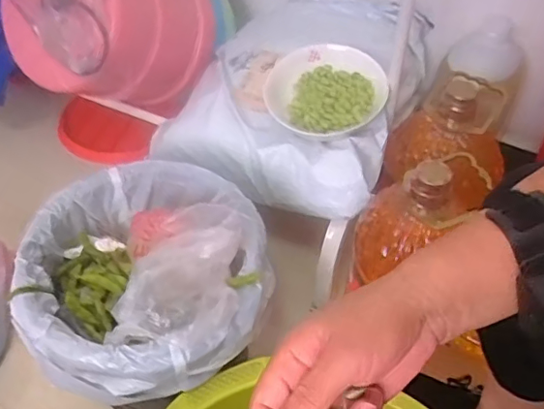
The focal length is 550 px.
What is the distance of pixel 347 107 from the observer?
81.5cm

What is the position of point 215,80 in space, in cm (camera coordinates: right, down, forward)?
(-9.1, -19.9, 87.8)

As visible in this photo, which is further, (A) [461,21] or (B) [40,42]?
(A) [461,21]

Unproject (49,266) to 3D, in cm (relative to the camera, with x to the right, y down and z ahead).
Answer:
(-27.4, 7.6, 67.3)

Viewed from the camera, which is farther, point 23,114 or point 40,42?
point 23,114

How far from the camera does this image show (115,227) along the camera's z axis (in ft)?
2.506

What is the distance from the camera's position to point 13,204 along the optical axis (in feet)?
4.476

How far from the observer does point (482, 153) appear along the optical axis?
724 millimetres

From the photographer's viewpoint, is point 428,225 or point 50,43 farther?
point 50,43

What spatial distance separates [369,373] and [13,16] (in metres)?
0.824

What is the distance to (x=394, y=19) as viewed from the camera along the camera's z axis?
95.7 centimetres

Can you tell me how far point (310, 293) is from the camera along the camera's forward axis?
3.362ft

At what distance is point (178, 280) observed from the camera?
55.4 cm

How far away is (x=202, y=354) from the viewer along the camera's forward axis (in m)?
0.554

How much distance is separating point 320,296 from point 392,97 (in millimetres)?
322

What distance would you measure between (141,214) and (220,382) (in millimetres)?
216

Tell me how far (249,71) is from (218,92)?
7.1cm

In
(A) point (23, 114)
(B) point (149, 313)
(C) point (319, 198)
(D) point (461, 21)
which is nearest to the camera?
(B) point (149, 313)

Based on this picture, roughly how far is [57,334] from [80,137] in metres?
0.785

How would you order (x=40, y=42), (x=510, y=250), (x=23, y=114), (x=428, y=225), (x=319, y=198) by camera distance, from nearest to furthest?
(x=510, y=250)
(x=428, y=225)
(x=319, y=198)
(x=40, y=42)
(x=23, y=114)

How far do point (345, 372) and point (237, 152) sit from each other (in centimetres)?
55.4

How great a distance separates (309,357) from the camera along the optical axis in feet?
1.013

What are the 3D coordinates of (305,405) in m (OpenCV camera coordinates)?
(0.018, 0.106, 0.288)
